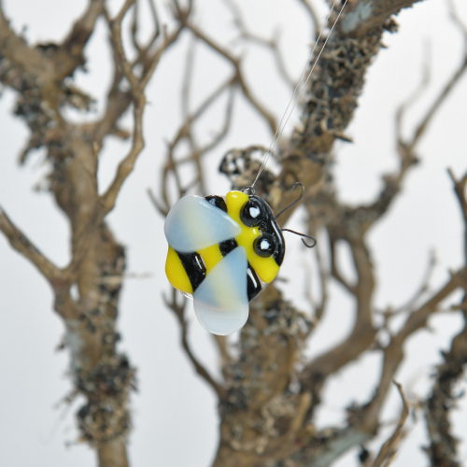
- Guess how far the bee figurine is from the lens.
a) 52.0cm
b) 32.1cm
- b) 32.1cm
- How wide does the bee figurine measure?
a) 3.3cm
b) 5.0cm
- b) 5.0cm
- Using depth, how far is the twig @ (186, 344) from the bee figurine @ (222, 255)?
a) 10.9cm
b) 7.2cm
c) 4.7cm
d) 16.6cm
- a) 10.9cm
